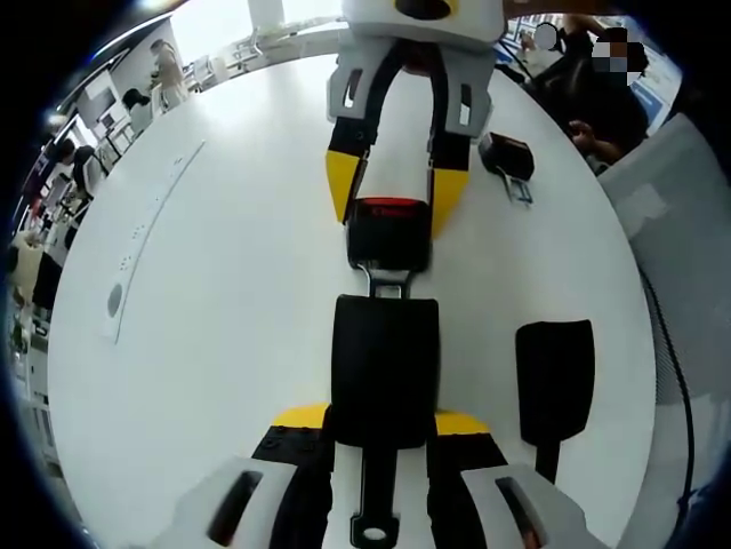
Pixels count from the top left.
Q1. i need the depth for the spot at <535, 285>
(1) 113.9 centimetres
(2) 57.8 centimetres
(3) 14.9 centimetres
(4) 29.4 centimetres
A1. (3)

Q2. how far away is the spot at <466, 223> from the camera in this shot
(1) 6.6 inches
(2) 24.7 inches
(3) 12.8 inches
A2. (1)

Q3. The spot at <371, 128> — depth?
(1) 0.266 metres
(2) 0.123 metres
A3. (2)

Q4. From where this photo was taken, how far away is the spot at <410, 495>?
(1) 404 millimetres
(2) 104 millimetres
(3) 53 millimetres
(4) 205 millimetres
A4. (2)

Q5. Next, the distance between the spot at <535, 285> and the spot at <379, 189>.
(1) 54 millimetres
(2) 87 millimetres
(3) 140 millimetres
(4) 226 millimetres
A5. (3)

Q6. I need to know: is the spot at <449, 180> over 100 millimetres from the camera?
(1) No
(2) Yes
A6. (2)

